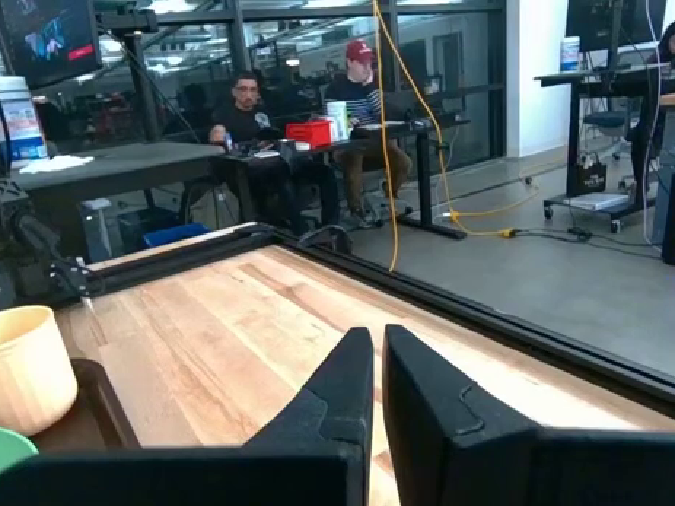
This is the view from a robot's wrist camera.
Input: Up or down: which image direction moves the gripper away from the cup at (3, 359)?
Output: Up
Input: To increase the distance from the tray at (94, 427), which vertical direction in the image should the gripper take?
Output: Up
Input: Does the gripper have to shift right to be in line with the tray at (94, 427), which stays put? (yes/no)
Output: No
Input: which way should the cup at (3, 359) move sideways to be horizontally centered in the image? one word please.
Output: Right
